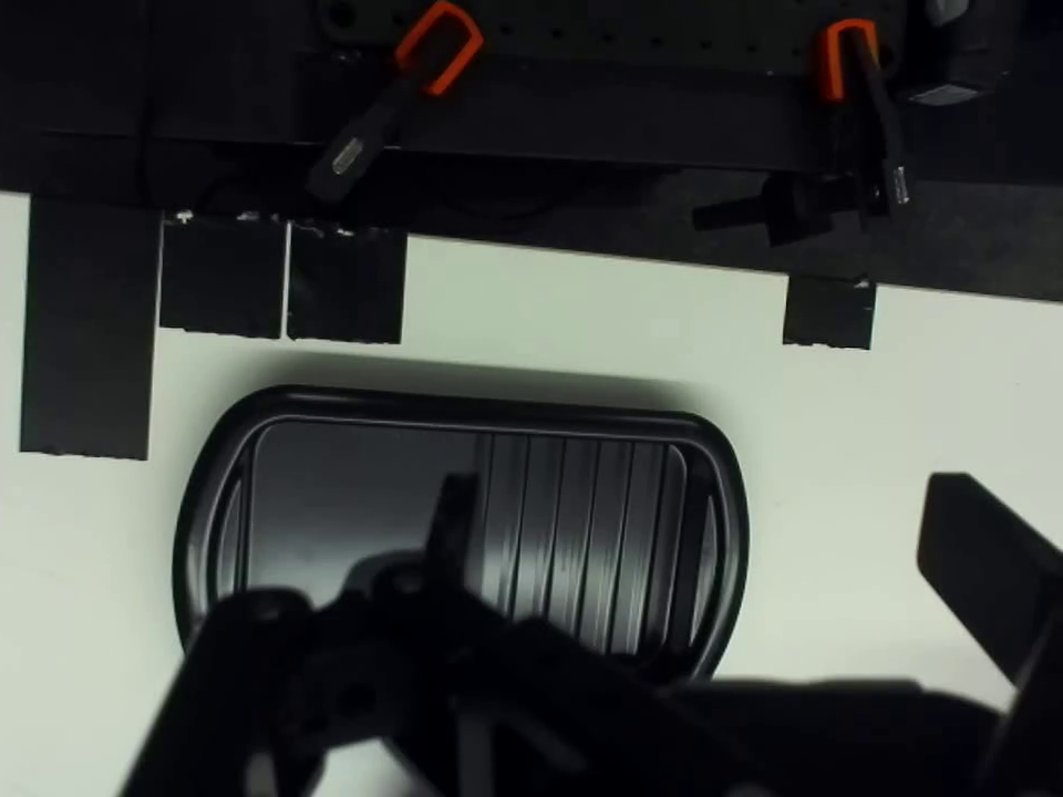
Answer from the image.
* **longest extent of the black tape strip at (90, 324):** 10.8 cm
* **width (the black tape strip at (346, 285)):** 5.0 cm
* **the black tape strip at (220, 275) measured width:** 5.0 cm
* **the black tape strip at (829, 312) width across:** 3.4 cm
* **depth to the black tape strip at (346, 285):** 36.9 cm
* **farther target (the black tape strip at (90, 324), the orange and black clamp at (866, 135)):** the orange and black clamp
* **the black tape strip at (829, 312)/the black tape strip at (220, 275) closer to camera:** the black tape strip at (220, 275)
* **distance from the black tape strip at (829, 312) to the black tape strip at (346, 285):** 24.3 cm
